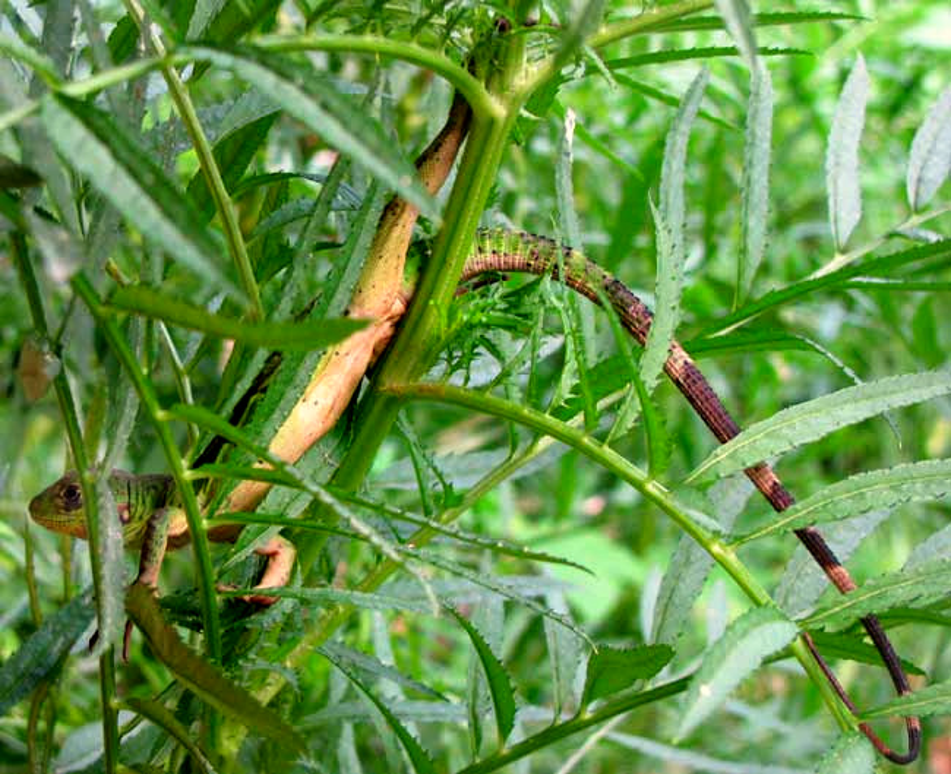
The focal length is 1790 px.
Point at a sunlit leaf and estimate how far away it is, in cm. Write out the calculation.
Location: (670, 236)
Edge pixels: (650, 391), (703, 69)
Apparent size = √((703 - 650)² + (391 - 69)²) = 326 px
Real size ≈ 7.5 cm
Depth = focal length × real size / apparent size = 1790 × 7.5 / 326 = 41.2 cm
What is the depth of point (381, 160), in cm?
32.8
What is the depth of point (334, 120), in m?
0.328
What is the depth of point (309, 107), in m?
0.329
